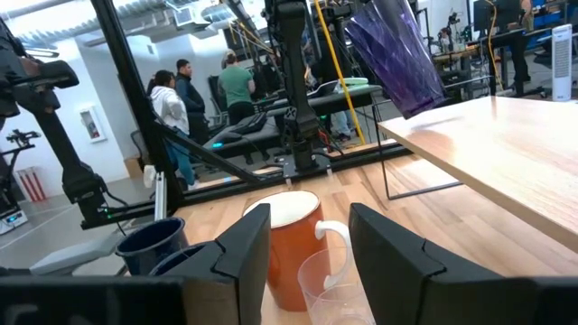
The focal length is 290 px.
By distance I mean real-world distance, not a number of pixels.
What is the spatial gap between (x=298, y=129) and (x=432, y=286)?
0.67 metres

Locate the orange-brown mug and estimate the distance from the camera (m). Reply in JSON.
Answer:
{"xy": [293, 243], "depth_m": 0.302}

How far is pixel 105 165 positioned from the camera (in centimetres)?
449.4

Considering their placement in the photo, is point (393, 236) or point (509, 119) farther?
point (509, 119)

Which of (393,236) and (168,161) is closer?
(393,236)

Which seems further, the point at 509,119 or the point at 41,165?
the point at 41,165

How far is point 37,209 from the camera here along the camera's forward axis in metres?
3.89

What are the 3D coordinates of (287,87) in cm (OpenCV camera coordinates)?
(-0.4, -18.2, 69.6)

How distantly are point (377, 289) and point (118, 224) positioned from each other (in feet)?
2.96

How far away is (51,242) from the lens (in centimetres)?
278.5

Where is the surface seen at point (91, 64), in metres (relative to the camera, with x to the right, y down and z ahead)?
(-2.872, -1.444, 4.221)

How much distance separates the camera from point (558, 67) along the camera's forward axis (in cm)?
353.8

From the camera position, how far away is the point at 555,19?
349.8 centimetres

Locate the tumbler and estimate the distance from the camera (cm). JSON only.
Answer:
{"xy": [395, 52], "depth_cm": 41.5}

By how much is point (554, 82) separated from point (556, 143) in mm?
4602

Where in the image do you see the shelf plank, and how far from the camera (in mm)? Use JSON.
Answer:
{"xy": [506, 153], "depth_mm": 280}

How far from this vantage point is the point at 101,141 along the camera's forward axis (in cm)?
442.7

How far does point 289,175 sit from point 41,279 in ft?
2.34

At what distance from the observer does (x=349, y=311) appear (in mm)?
329

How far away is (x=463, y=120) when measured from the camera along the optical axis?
41.0cm
